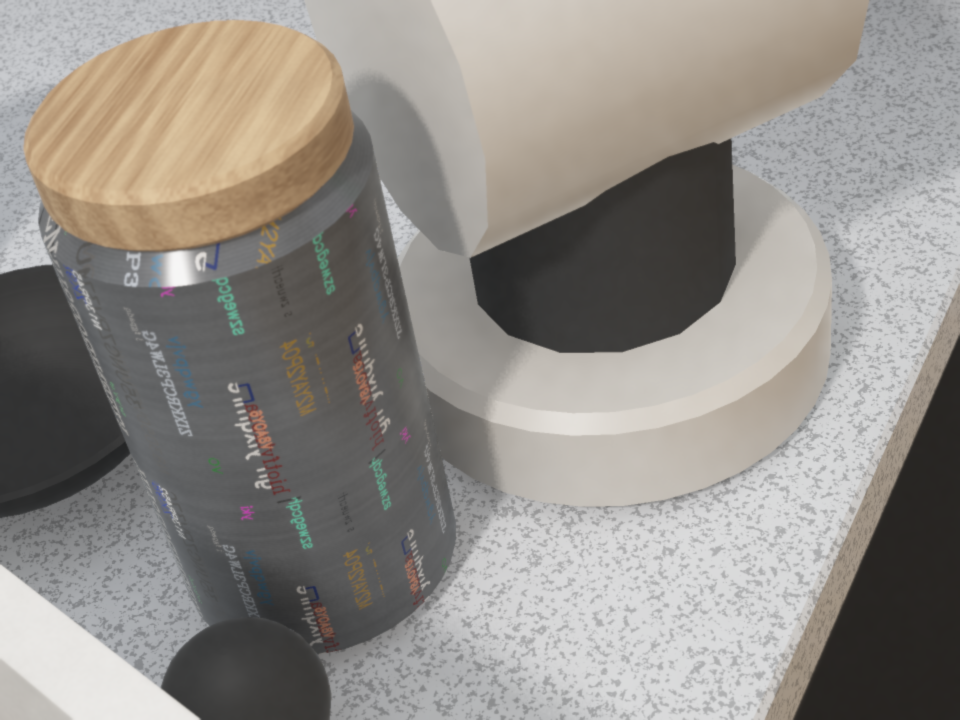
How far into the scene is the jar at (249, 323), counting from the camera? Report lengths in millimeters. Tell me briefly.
312 millimeters, roughly.
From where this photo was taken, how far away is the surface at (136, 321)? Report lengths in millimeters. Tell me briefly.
Estimated at 312 millimeters.
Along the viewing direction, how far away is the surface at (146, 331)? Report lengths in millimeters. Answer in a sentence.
The depth is 313 millimeters.
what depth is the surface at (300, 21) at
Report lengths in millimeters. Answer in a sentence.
It's about 637 millimeters away.
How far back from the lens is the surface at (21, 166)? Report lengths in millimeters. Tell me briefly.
Somewhere near 583 millimeters.
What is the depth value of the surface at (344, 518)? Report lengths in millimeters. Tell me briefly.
Estimated at 355 millimeters.
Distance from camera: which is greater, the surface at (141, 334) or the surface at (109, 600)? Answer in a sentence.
The more distant is the surface at (109, 600).
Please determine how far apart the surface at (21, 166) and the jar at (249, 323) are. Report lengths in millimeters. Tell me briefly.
Just about 307 millimeters.
